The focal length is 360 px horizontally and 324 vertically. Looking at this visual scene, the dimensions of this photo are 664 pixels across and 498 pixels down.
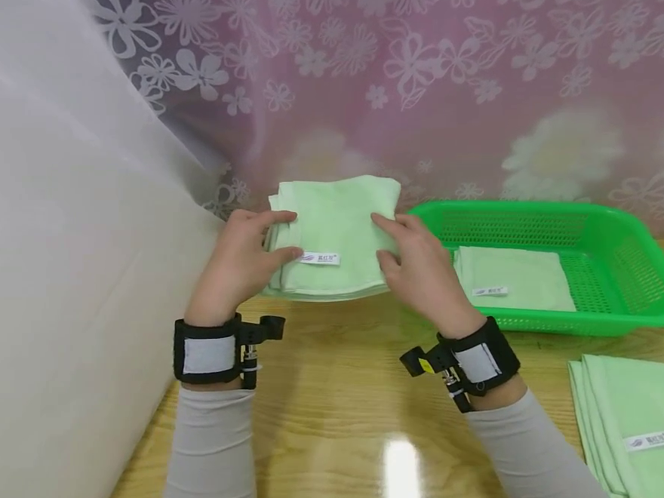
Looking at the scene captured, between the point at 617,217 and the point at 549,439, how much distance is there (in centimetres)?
43.6

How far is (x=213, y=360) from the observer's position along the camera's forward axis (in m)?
0.319

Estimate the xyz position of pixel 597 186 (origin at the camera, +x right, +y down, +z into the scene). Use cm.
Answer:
(43.8, -11.4, 55.2)

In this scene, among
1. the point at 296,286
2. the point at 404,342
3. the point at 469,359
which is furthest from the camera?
the point at 404,342

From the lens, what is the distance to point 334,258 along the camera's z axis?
0.445 m

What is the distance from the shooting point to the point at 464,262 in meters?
0.603

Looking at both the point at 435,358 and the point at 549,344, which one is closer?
the point at 435,358

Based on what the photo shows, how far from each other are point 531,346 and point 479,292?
11.3 cm

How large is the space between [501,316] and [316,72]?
42.5 centimetres

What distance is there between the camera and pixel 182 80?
0.469 metres

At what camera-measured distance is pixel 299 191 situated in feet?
1.608

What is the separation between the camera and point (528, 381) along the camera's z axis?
453mm

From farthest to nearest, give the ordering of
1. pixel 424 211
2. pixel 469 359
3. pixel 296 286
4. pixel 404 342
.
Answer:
pixel 424 211, pixel 404 342, pixel 296 286, pixel 469 359

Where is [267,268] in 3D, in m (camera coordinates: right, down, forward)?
(-0.064, 0.022, 0.374)

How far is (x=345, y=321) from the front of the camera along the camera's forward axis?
1.940 feet

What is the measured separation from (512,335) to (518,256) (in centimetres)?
15.7

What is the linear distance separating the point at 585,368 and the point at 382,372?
0.271 metres

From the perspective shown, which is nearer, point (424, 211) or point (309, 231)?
point (309, 231)

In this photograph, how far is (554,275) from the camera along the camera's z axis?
21.51 inches

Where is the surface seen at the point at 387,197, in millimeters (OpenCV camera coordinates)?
(69, -71, 447)

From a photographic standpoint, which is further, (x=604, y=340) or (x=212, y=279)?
(x=604, y=340)

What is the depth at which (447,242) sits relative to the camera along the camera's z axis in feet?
2.176

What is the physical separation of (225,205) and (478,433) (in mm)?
549
